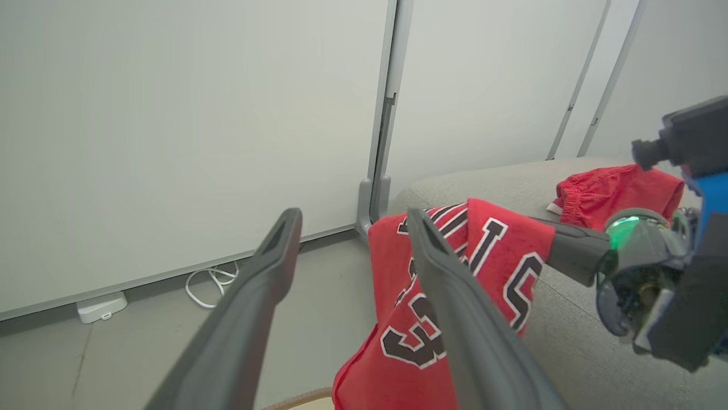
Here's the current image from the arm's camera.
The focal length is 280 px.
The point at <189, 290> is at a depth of 71cm.
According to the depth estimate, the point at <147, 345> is 57cm from the camera.
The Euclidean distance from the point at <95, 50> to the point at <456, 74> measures 88cm.
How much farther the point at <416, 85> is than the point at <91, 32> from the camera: 39cm.
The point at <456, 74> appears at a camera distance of 88cm.
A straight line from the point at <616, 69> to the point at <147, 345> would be 187cm long.
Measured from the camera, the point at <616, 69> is 114cm away.
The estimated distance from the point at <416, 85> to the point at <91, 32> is 72cm.
